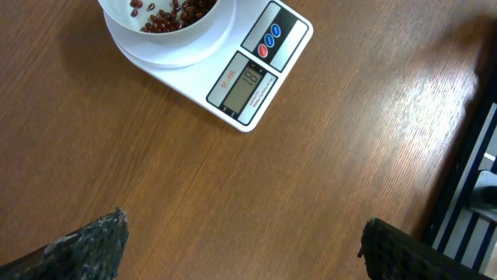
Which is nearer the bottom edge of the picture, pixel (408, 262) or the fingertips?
pixel (408, 262)
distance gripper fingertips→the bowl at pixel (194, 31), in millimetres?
approx. 199mm
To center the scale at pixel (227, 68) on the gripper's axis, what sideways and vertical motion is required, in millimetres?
left by 24mm, up by 21mm
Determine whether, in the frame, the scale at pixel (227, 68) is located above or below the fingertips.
above
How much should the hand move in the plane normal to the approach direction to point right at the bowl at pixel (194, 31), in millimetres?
left by 50mm, up by 60mm
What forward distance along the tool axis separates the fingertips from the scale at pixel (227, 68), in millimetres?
approx. 215mm
